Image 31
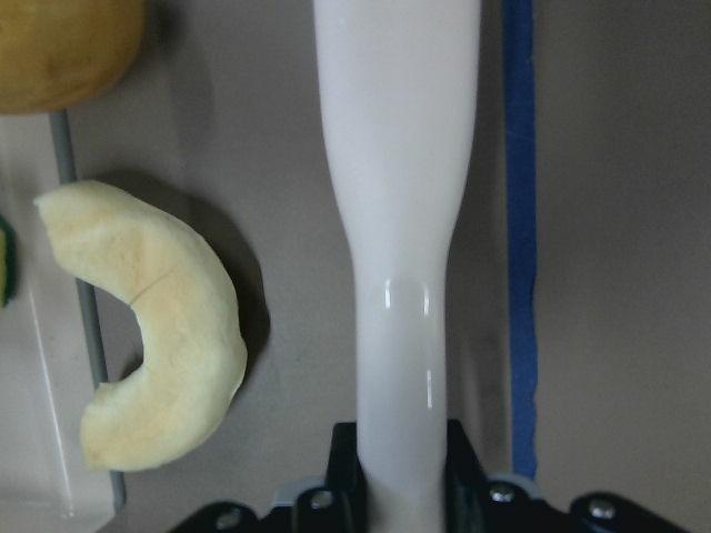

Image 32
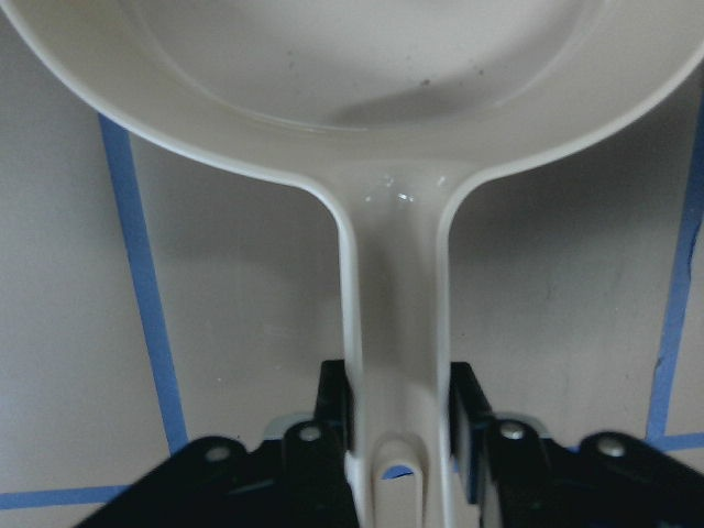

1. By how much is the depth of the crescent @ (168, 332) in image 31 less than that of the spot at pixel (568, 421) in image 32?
0.079m
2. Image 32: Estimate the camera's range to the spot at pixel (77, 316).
0.221m
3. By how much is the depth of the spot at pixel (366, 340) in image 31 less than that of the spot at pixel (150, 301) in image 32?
0.092m
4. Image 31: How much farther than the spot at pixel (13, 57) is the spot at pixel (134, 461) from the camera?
0.054m
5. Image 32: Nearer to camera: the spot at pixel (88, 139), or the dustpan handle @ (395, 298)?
the dustpan handle @ (395, 298)
